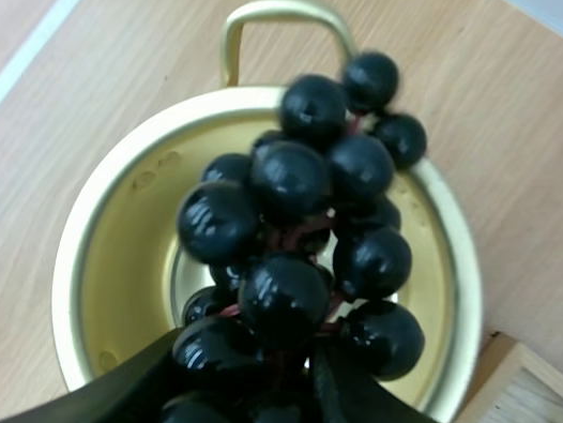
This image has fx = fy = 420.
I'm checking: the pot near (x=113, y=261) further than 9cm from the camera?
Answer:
yep
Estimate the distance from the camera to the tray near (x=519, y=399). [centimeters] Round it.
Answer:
19cm
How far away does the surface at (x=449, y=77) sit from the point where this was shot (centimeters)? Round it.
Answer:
23cm
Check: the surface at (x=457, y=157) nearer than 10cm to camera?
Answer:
nope
